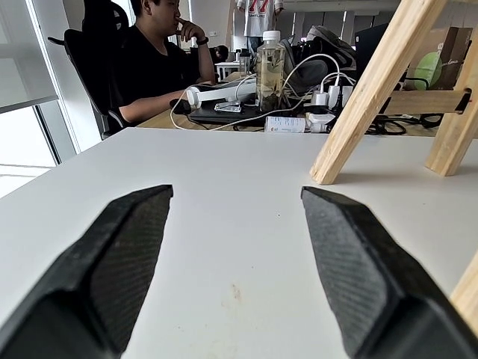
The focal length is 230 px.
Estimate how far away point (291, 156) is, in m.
0.39
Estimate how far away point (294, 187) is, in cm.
30.4
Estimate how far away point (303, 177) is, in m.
0.33
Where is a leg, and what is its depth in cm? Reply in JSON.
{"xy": [415, 16], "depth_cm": 20.3}
